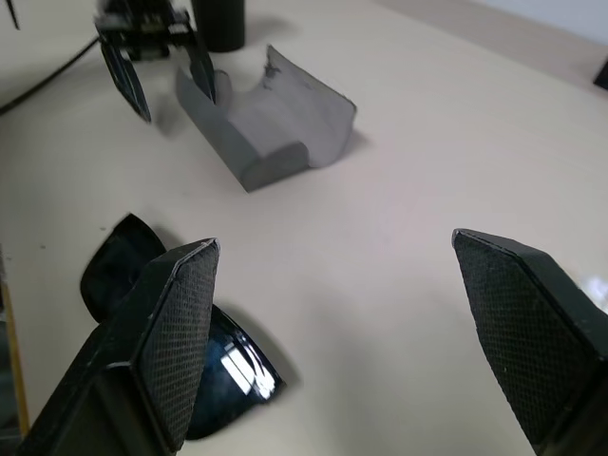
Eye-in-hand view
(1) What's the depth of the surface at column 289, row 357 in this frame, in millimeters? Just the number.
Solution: 191
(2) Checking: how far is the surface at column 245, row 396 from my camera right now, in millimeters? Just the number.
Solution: 161
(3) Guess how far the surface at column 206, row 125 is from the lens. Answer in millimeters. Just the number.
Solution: 301
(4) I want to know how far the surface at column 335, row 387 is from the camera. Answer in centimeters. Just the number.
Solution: 18.0
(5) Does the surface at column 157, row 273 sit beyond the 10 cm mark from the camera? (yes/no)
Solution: no
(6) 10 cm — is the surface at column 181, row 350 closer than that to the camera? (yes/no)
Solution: yes
